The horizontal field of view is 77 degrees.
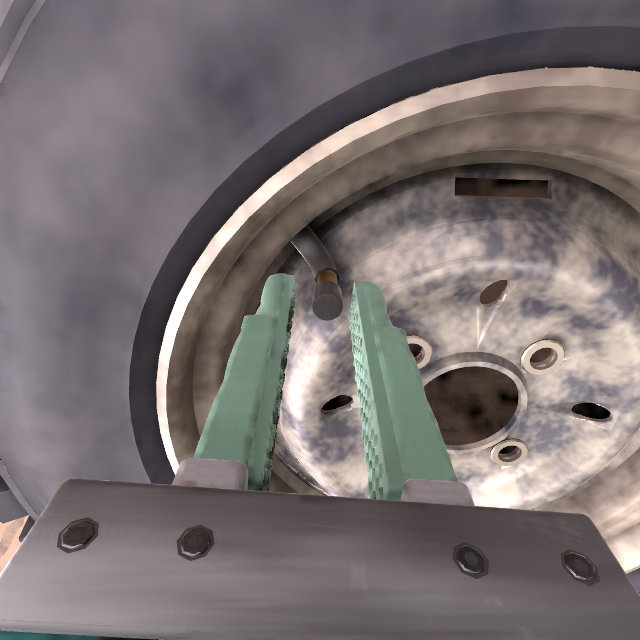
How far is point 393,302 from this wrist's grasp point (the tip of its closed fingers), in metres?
0.042

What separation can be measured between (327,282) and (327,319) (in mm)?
16

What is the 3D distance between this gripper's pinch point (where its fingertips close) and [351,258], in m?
0.039

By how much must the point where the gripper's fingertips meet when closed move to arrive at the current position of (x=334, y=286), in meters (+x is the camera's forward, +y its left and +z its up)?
(-0.005, -0.005, 0.004)

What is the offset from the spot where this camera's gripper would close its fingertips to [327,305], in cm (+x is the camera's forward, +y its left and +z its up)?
(-1.0, -0.2, -0.4)

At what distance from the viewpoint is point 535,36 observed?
0.399 ft

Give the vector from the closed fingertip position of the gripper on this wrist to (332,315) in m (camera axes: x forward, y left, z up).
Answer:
(-0.008, -0.004, -0.008)

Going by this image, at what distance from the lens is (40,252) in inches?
5.71

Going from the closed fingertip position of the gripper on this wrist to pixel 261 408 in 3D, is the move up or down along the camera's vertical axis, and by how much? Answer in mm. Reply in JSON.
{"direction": "down", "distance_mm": 30}

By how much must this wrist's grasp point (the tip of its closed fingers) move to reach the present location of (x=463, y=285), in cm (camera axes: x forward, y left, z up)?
(2.2, -6.6, 0.6)

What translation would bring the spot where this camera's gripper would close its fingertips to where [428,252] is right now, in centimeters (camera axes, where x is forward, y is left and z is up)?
(1.6, -4.8, 2.1)

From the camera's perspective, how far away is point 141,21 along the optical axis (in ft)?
0.367

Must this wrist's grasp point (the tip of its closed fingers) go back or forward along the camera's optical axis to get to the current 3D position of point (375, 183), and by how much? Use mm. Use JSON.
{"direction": "forward", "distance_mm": 22}

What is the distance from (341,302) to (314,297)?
0.42 inches

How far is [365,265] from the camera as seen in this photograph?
0.631 ft

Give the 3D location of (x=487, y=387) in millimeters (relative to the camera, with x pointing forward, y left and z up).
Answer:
(327, -135, -55)

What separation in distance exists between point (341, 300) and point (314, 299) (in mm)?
11

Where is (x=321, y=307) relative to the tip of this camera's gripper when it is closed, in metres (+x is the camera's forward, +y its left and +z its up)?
(-0.010, 0.001, -0.005)

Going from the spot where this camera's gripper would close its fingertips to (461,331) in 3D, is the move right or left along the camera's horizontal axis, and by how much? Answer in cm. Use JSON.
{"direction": "right", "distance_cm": 7.3}

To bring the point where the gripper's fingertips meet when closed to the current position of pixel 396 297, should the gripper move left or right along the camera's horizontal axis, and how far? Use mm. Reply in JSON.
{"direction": "right", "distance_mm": 35}
